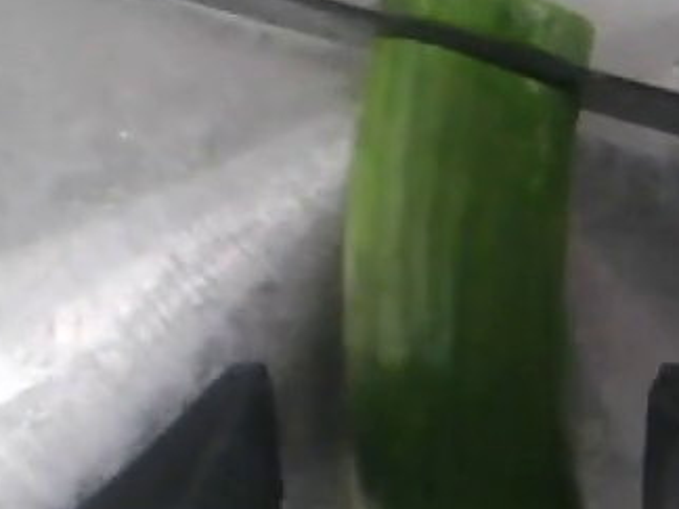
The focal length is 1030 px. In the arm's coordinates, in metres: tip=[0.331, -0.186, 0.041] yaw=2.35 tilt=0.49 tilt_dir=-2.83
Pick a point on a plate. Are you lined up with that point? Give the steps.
Plate: pixel (36, 233)
Spot straight below the gripper: (466, 440)
Gap right in the image ≈ -0.048 m
Gap up in the image ≈ 0.024 m
Image right, in the arm's axes = (cos(yaw), sin(yaw)) = (cos(2.35), sin(2.35)) = (-0.703, 0.711)
Image up, in the arm's axes = (-sin(yaw), cos(yaw)) = (-0.711, -0.703)
Move = gap right * image right + gap up * image up = -0.048 * (-0.703, 0.711) + 0.024 * (-0.711, -0.703) = (0.017, -0.051) m
Target = tip + move = (0.331, -0.186) + (0.017, -0.051) = (0.348, -0.237) m
Length of the move = sqrt(0.017^2 + (-0.051)^2) = 0.054 m
Lined up (within 0.02 m)? 0.054 >= 0.02, so no
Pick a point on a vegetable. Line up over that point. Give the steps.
Vegetable: pixel (466, 403)
Spot straight below the gripper: (466, 440)
Gap right in the image ≈ -0.004 m
Gap up in the image ≈ 0.006 m
Image right, in the arm's axes = (cos(yaw), sin(yaw)) = (cos(2.35), sin(2.35)) = (-0.703, 0.711)
Image up, in the arm's axes = (-sin(yaw), cos(yaw)) = (-0.711, -0.703)
Move = gap right * image right + gap up * image up = -0.004 * (-0.703, 0.711) + 0.006 * (-0.711, -0.703) = (-0.001, -0.007) m
Target = tip + move = (0.331, -0.186) + (-0.001, -0.007) = (0.330, -0.193) m
Length of the move = sqrt((-0.001)^2 + (-0.007)^2) = 0.007 m
Lined up to begin with (within 0.02 m)? 0.007 < 0.02, so yes
